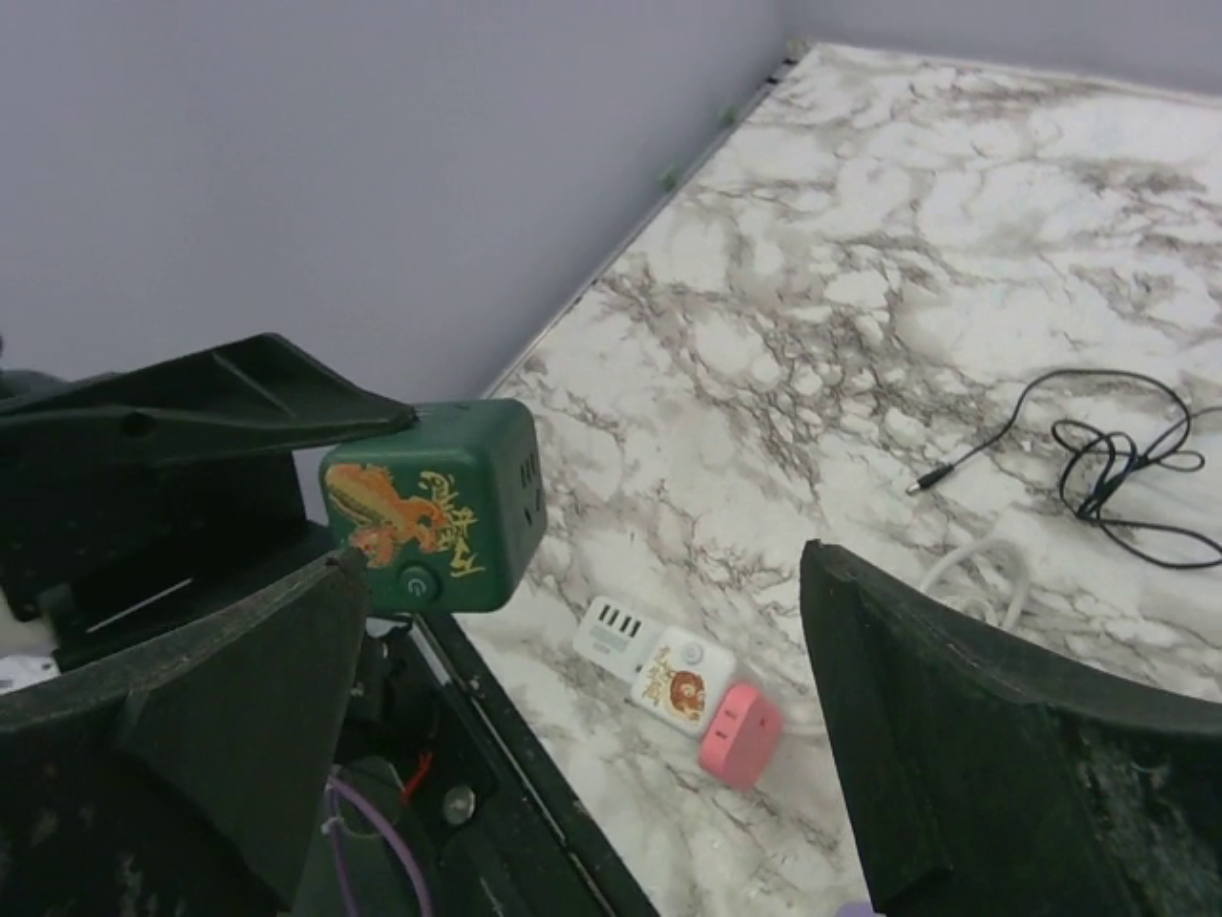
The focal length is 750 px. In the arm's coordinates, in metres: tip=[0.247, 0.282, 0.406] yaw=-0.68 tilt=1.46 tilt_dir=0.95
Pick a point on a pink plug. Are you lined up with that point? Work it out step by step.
Pink plug: at (745, 730)
Spot straight below the gripper: (919, 814)
Error right in the picture ≈ -0.077 m
Error up in the picture ≈ 0.042 m
Picture right, in the arm's axes = (cos(yaw), sin(yaw)) = (cos(-0.68), sin(-0.68)) = (0.778, -0.629)
Picture up, in the arm's axes = (-sin(yaw), cos(yaw)) = (0.629, 0.778)
Move = error right * picture right + error up * picture up = -0.077 * (0.778, -0.629) + 0.042 * (0.629, 0.778) = (-0.033, 0.081) m
Goal = tip + move = (0.247, 0.282) + (-0.033, 0.081) = (0.214, 0.363) m
Length of the move = sqrt((-0.033)^2 + 0.081^2) = 0.087 m
Lined up (within 0.02 m)? 0.087 >= 0.02, so no
